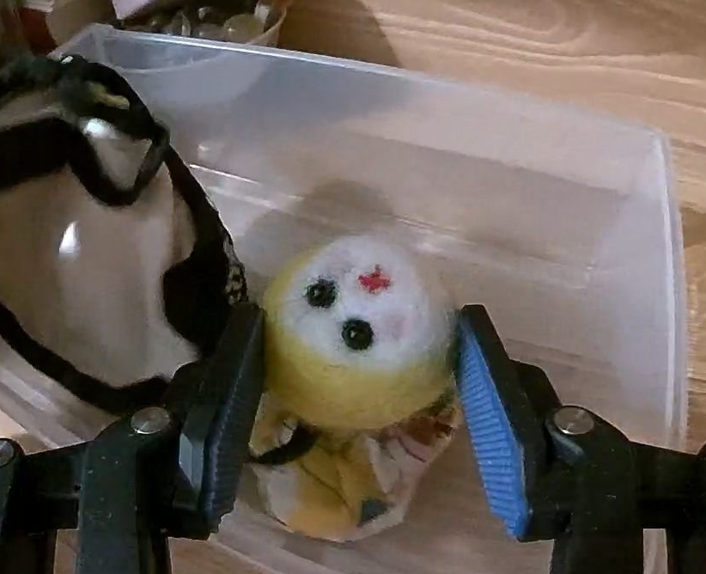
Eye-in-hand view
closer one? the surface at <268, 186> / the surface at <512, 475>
The surface at <512, 475>.
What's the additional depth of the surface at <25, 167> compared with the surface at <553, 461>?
Roughly 4 cm.
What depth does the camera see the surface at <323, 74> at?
Roughly 18 cm.
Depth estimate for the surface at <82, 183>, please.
Roughly 13 cm.
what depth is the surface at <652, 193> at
Roughly 14 cm.
